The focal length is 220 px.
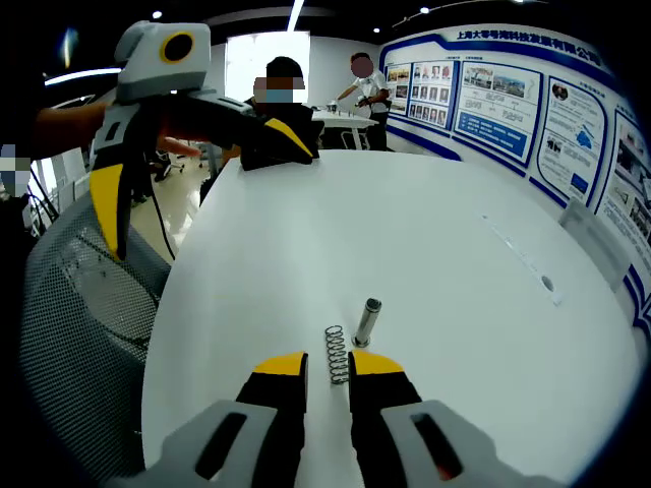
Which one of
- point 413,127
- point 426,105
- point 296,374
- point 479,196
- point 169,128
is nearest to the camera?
point 296,374

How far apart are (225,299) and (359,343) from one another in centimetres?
14.5

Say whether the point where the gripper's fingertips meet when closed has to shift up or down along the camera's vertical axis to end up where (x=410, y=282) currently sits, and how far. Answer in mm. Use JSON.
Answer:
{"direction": "up", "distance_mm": 25}

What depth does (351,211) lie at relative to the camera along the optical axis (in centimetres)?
35.8

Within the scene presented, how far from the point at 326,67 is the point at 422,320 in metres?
4.899

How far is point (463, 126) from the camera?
1951 mm

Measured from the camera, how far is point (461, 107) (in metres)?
1.853

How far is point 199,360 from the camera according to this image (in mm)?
150

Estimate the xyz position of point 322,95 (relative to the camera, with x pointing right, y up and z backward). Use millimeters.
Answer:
(-133, 3262, -3612)

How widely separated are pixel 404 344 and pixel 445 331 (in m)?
0.050

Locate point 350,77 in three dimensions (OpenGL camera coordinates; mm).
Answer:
(445, 3667, -3420)

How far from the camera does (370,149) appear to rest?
92.47 inches

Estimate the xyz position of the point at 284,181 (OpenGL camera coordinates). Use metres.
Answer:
(-0.101, 0.157, -0.456)

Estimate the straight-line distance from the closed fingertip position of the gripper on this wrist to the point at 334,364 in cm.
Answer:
4.9

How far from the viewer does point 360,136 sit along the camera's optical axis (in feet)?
7.189

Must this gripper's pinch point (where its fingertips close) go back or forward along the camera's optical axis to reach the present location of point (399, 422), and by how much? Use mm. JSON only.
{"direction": "back", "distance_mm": 81}

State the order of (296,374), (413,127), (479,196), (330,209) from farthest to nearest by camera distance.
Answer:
(413,127), (479,196), (330,209), (296,374)

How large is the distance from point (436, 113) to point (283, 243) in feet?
10.733

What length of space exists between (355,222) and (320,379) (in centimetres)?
24.1

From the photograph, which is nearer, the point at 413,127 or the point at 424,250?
the point at 424,250

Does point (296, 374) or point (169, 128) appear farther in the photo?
point (169, 128)

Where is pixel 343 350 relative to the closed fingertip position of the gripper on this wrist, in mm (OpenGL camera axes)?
(8, -24, -46)

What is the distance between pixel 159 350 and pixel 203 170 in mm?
3612

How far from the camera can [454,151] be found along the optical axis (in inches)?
88.81

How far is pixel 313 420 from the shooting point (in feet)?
0.407

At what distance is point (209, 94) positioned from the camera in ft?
0.415
